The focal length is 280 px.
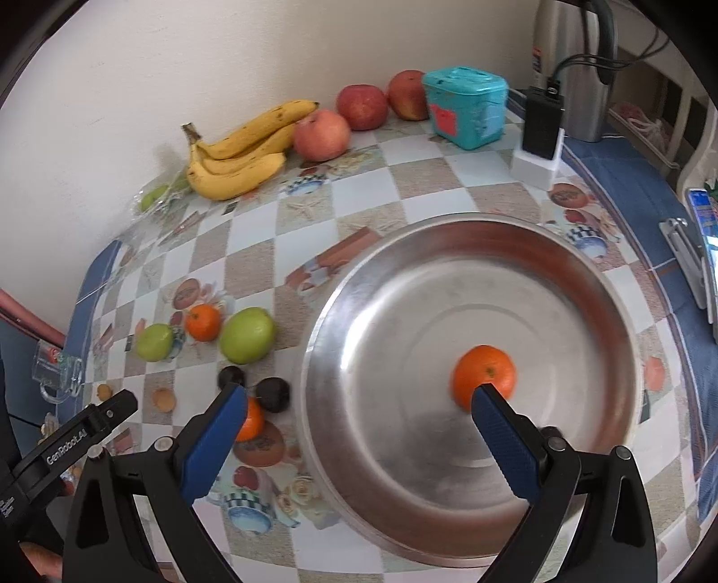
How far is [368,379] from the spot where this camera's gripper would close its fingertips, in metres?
0.06

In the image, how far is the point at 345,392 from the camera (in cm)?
18.4

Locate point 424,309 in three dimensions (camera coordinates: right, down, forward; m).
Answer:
(0.049, 0.001, 0.200)

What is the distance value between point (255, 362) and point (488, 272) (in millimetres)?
205

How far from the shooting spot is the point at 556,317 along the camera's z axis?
0.17 m

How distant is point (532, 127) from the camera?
17.6cm

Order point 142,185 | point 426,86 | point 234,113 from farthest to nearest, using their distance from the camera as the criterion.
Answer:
point 142,185, point 234,113, point 426,86

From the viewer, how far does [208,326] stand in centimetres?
22.8

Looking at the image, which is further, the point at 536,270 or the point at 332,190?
the point at 332,190

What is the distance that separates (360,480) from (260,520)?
0.322 ft

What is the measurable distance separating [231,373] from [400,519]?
16.5 cm

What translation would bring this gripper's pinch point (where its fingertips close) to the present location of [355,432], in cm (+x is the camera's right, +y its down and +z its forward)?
(-0.3, 4.7, 4.3)

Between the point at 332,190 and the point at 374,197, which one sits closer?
the point at 374,197

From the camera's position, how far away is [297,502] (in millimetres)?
160

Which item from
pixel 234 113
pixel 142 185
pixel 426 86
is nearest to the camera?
pixel 426 86

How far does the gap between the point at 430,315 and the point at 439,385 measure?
0.171 ft

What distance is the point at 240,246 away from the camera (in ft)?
0.94

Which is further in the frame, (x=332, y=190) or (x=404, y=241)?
(x=332, y=190)

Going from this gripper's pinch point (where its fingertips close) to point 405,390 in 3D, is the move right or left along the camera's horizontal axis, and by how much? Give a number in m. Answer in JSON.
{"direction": "right", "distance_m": 0.031}

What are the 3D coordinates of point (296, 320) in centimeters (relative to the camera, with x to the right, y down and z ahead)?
(-5.1, 1.0, 22.7)

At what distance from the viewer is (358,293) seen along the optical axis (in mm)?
197

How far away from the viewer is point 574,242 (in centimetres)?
18.4

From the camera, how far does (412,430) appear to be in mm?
166

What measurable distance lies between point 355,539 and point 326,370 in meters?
0.13

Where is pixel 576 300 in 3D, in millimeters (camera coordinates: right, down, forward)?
(162, -6, 157)

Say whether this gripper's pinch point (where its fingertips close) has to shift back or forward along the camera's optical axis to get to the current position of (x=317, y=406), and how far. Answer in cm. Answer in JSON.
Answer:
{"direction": "forward", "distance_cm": 3.8}

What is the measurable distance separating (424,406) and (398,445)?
0.03m
